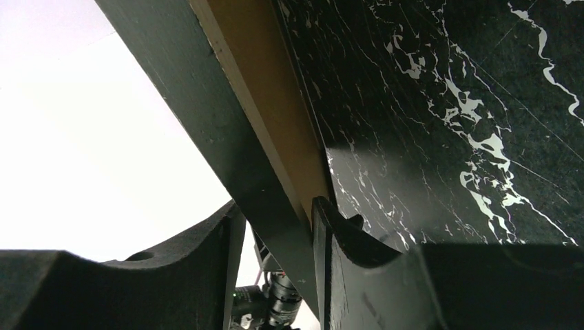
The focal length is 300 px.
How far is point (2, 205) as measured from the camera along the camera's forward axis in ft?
2.221

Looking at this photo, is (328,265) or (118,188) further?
(118,188)

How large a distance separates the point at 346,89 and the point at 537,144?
202mm

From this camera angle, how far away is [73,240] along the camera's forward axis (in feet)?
2.337

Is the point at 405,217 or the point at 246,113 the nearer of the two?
the point at 246,113

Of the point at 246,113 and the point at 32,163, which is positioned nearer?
the point at 246,113

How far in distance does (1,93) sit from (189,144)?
422mm

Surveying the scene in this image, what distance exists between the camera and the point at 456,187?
28.3 centimetres

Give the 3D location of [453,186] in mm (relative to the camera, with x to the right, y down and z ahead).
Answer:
(155, 18, 286)

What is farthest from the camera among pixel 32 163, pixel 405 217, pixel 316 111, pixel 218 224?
pixel 32 163

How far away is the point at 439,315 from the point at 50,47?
0.877 m

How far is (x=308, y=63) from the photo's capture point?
399mm

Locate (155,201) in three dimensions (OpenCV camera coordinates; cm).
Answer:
(-34.9, 8.6, 75.6)

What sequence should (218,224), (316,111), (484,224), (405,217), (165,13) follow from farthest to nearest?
(316,111)
(405,217)
(484,224)
(218,224)
(165,13)

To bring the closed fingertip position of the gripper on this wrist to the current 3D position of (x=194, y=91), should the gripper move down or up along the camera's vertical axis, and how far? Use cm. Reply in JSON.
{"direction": "up", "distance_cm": 4.0}

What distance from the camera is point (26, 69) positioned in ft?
2.220

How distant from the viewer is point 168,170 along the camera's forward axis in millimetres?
762

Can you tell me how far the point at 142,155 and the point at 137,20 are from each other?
0.750 metres

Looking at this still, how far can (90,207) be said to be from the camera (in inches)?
28.36

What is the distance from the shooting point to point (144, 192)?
749 mm

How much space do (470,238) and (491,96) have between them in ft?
0.577

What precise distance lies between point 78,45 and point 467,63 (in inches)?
32.61

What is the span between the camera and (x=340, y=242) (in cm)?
8.5

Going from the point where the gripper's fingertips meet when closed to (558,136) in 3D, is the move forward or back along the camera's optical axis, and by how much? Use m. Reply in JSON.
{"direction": "forward", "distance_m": 0.026}

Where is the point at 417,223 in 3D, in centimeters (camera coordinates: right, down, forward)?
(16.6, 7.3, 39.4)

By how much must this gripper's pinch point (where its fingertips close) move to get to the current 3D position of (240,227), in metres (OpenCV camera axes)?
(-0.015, 0.009, -0.016)

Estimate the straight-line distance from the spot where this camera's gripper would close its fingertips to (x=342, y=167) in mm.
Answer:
376
